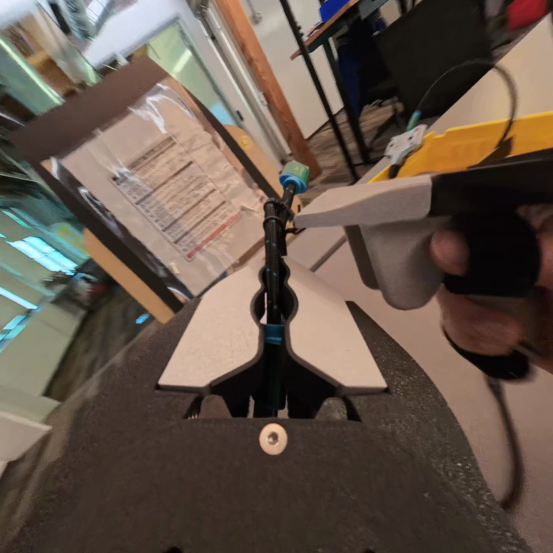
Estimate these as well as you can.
depth of the point at column 299, row 23 relative to the point at column 511, row 401, how much more
No need to be exact. Answer: About 4.0 m.
How far from the camera would you say the point at column 109, row 67 is? No need to be exact. Answer: It's roughly 3.0 m from the lens.
The point at column 67, row 324 vs the point at column 428, row 457: is the first one nearer the camera? Answer: No
Depth check: is the point at column 190, row 41 in front of the point at column 424, row 183 from the camera's point of view? Answer: No
